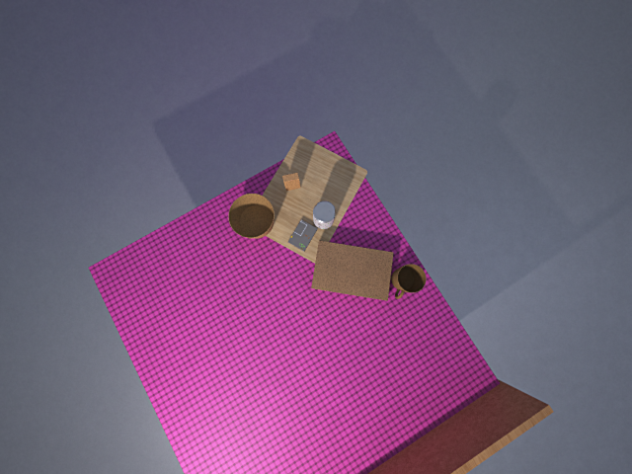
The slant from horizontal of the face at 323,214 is 1 deg.
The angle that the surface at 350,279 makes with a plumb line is 90 deg.
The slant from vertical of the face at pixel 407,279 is 88 deg.
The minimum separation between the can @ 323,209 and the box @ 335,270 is 48mm.
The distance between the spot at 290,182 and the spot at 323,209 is 155mm.
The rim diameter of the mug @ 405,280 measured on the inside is 88mm.
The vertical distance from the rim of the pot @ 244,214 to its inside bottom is 89mm.
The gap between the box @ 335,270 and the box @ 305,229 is 27mm.
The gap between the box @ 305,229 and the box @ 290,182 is 117mm.
